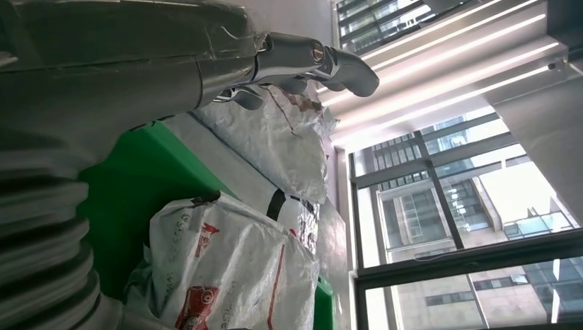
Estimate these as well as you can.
[INFO] depth reading for point (219, 224): 24.0 cm
[INFO] distance from camera to point (466, 84): 350.0 cm
[INFO] straight-line distance point (566, 240) to point (134, 146): 327.4 cm
[INFO] depth to point (134, 146): 21.7 cm
[INFO] range to point (211, 114): 37.2 cm
[INFO] farther item, point (385, 108) vs point (193, 307): Point (385, 108)
[INFO] measured depth of point (566, 240): 243.0 cm
